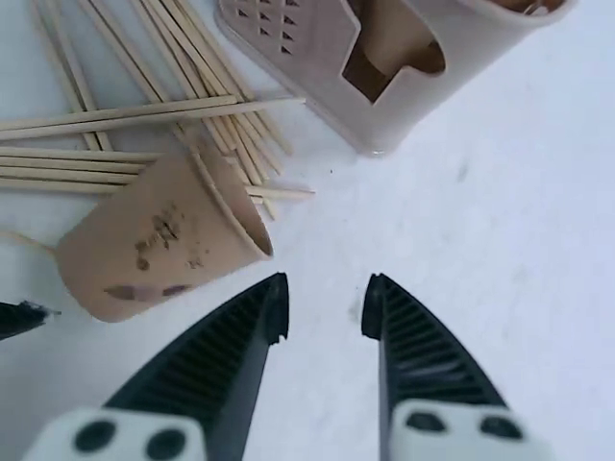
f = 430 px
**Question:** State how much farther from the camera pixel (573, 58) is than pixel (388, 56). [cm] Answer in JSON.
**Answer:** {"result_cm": 12.1}

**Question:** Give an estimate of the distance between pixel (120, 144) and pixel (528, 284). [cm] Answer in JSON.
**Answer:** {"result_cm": 27.1}

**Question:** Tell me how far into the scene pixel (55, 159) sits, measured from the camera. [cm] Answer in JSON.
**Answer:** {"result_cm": 24.6}

